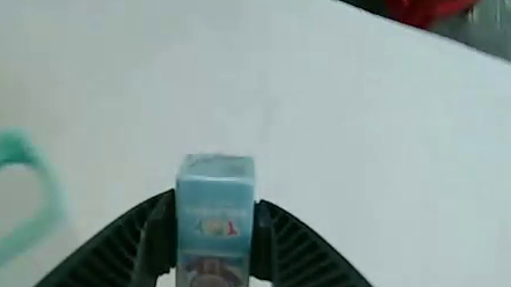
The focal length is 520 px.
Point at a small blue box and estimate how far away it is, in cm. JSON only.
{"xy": [214, 248], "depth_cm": 13.3}
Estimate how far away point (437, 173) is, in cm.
39.4
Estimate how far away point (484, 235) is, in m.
0.386
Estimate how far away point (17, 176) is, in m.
0.336
